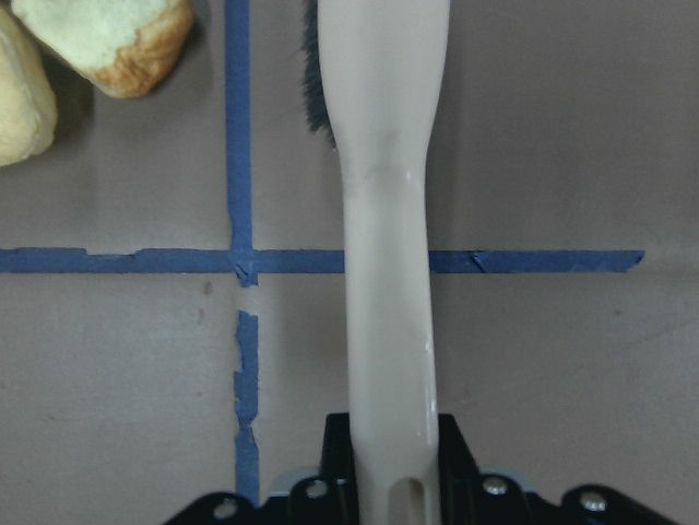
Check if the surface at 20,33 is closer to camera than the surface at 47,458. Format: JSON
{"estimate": true}
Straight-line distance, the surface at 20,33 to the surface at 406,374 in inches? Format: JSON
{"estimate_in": 6.7}
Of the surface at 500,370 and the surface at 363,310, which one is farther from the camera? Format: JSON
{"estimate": "surface at 500,370"}
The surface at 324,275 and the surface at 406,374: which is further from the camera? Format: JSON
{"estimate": "surface at 324,275"}
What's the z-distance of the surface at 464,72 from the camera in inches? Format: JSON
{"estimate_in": 8.8}
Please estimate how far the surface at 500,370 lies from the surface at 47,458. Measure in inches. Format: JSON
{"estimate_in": 7.7}
